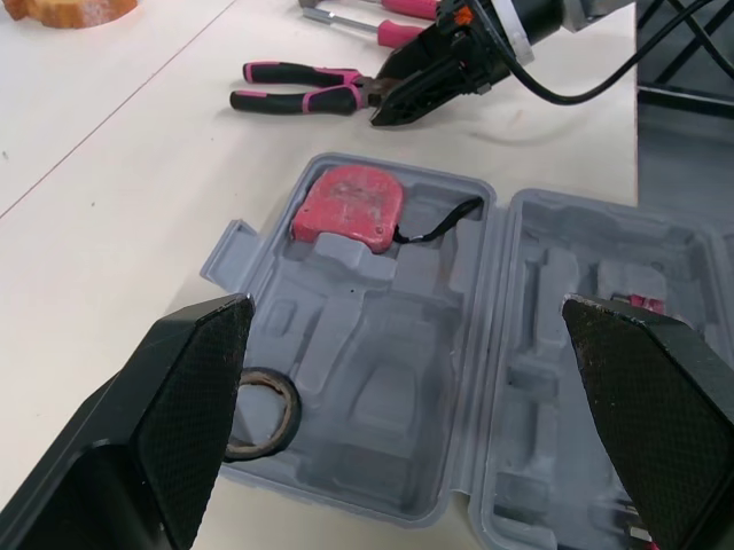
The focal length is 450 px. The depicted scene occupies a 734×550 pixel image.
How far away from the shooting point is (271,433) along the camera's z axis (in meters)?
0.20

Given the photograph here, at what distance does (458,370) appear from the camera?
0.711 feet

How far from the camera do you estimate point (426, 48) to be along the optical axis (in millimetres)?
315

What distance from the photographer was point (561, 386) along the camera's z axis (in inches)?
8.45

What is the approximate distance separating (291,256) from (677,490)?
0.22m

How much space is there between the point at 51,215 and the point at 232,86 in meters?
0.18

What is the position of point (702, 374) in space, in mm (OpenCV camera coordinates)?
(47, 14, 63)

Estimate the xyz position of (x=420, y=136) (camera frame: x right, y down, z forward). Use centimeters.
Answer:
(3.9, -10.4, 34.1)

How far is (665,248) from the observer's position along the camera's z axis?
26.2 cm

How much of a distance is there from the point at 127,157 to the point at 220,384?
315mm

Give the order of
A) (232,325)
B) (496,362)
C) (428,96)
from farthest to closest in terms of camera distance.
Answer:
1. (428,96)
2. (496,362)
3. (232,325)

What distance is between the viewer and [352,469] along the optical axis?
0.636ft

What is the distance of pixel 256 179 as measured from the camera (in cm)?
31.6

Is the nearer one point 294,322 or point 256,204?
point 294,322

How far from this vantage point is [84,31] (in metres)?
0.45

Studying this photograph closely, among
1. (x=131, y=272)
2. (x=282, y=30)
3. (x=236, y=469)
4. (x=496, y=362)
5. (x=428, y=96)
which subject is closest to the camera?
(x=236, y=469)

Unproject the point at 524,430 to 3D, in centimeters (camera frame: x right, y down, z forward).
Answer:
(7.0, 7.1, 20.2)

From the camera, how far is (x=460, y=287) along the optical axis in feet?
0.79

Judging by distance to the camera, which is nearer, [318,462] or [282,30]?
[318,462]

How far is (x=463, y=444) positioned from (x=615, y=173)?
0.23m

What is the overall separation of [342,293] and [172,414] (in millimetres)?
184

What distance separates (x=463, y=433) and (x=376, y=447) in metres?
0.04

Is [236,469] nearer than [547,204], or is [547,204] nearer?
[236,469]
